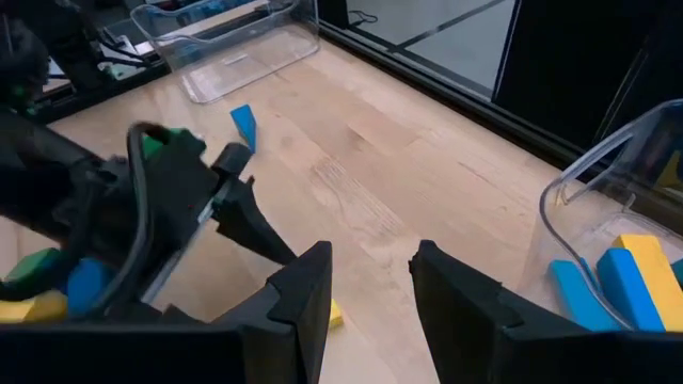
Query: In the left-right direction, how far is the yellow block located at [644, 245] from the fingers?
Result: Right: 213 mm
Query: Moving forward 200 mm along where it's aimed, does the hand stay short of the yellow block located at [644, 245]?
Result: Nope
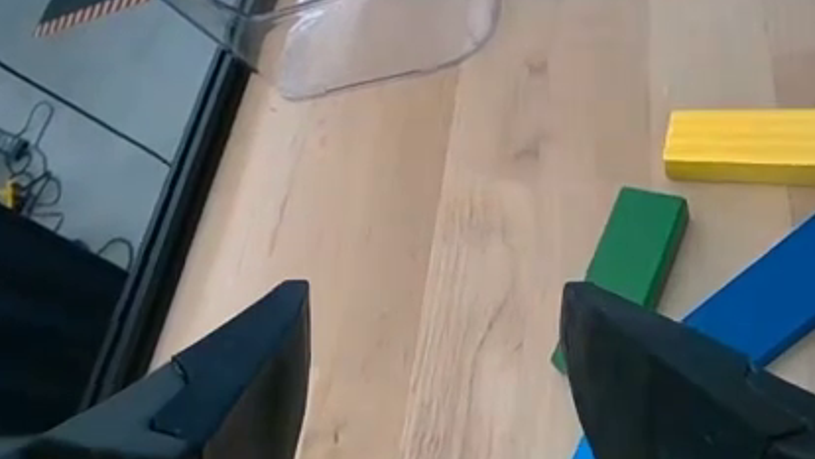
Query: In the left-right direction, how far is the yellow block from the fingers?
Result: Right: 134 mm
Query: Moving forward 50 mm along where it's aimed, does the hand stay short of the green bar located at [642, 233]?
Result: Yep
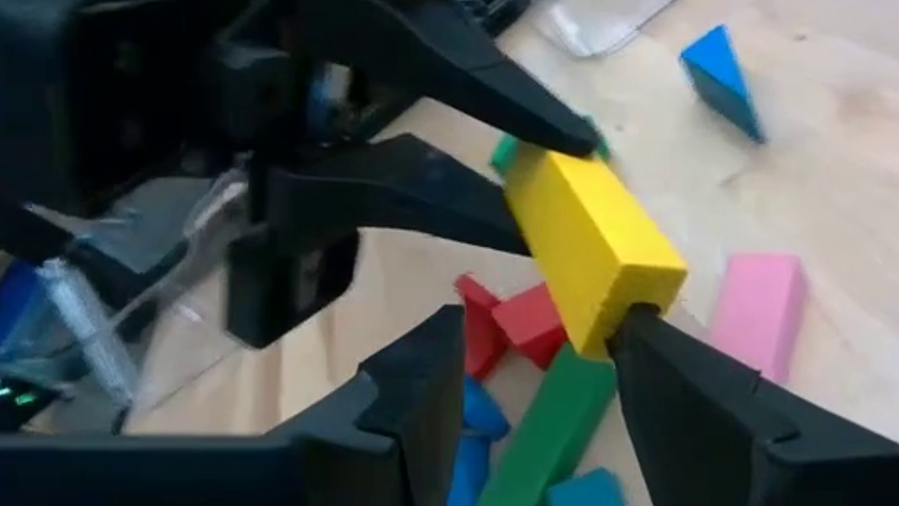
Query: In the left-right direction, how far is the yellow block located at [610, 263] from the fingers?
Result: Right: 11 mm
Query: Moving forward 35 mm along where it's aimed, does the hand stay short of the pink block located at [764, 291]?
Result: Yep
